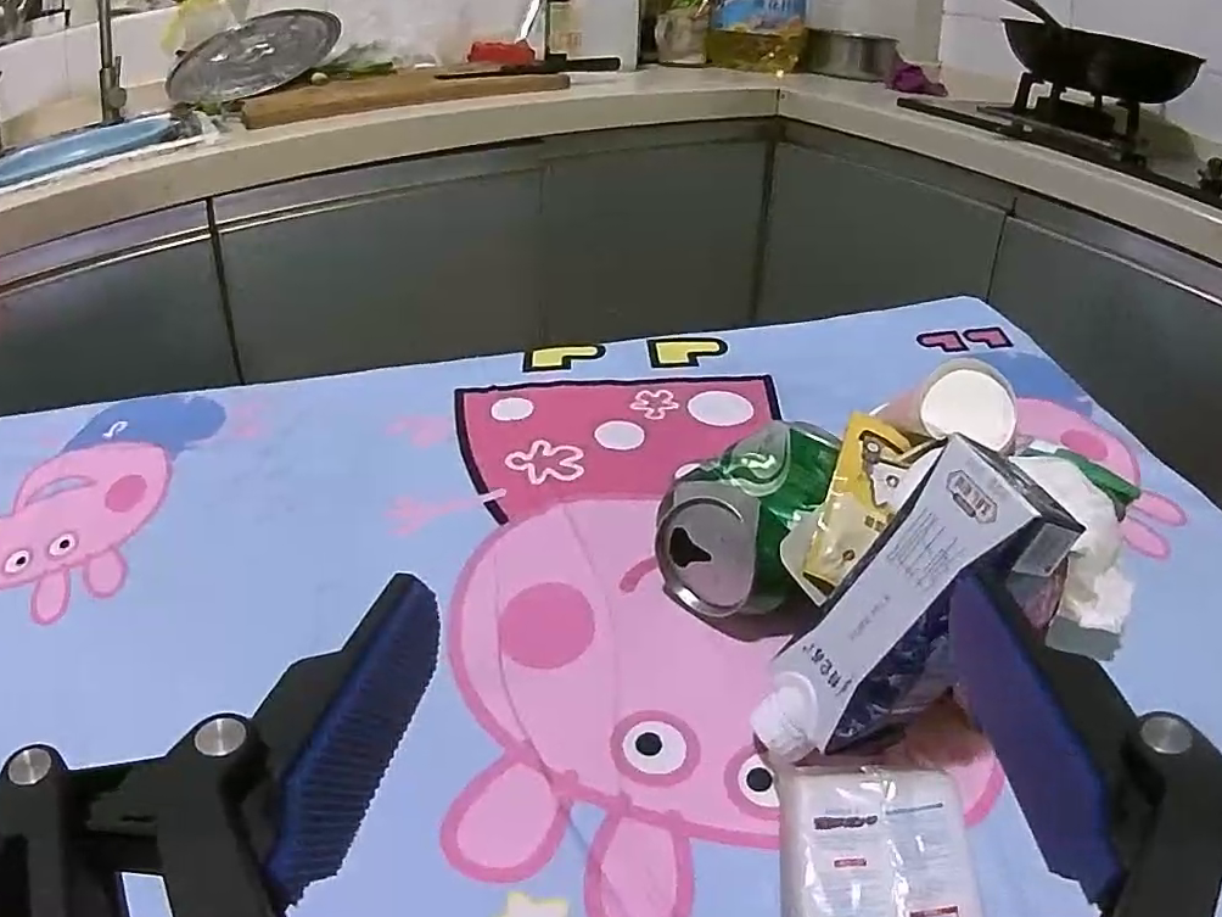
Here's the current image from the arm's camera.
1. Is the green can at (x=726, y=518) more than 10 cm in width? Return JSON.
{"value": false}
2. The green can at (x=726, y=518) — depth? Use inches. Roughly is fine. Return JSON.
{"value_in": 12}
